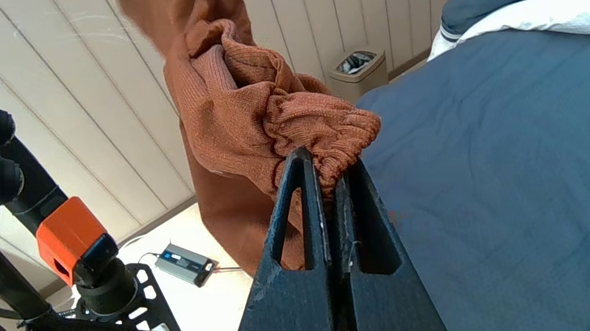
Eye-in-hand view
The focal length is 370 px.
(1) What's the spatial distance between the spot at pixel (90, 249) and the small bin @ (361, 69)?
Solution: 0.941 m
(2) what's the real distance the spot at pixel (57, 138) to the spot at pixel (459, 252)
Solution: 1.234 m
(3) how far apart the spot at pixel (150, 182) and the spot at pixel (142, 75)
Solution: 0.446 m
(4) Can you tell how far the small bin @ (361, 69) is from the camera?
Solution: 1.221 m
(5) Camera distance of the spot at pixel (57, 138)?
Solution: 1.205 m
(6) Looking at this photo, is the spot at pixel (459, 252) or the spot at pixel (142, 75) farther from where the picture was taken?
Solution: the spot at pixel (142, 75)
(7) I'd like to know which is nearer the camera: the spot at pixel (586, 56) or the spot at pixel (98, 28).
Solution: the spot at pixel (586, 56)
